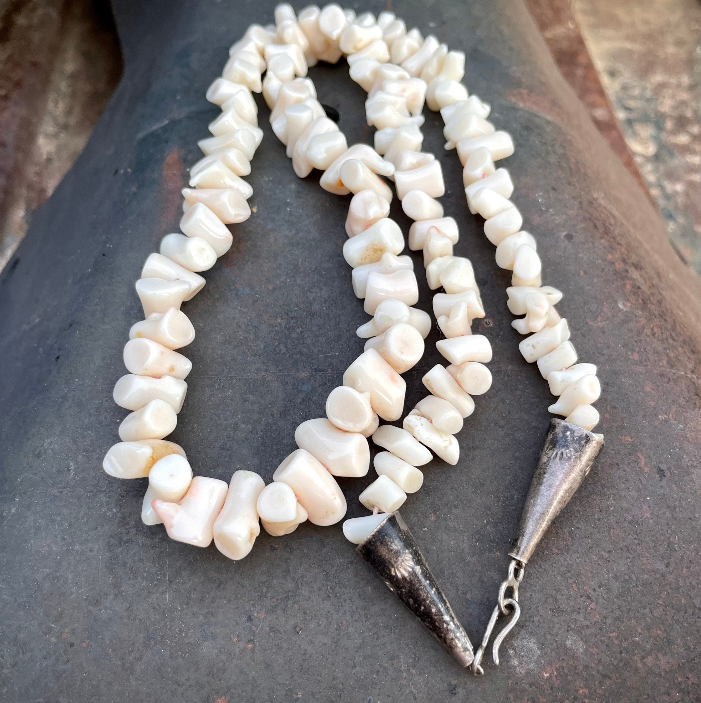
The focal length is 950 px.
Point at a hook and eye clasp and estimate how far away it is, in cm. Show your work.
Location: (502, 611)
Opposite edges: (478, 675), (522, 561)
Span in pixels = √((522 − 478)² + (675 − 561)²) = 122 px
Actual span ≈ 2.7 cm
Distance from the camera = focal length × actual span / span in pixels = 950 × 2.7 / 122 = 21.0 cm
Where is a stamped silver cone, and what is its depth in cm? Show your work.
Location: (414, 583)
Opposite edges: (376, 528), (469, 664)
Span in pixels = √((469 − 376)² + (664 − 528)²) = 165 px
Actual span ≈ 3.7 cm
Distance from the camera = focal length × actual span / span in pixels = 950 × 3.7 / 165 = 21.3 cm
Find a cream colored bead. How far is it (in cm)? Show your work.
Location: (239, 516)
Opposite edges: (230, 558), (249, 471)
Span in pixels = √((249 − 230)² + (558 − 471)²) = 89 px
Actual span ≈ 2.0 cm
Distance from the camera = focal length × actual span / span in pixels = 950 × 2.0 / 89 = 21.3 cm
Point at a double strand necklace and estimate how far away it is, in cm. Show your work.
Location: (383, 299)
Opposite edges: (334, 4), (462, 664)
Span in pixels = √((462 − 334)² + (664 − 4)²) = 672 px
Actual span ≈ 17.0 cm
Distance from the camera = focal length × actual span / span in pixels = 950 × 17.0 / 672 = 24.0 cm
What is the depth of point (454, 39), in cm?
31.4
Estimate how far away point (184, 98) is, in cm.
29.5
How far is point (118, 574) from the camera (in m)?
0.218
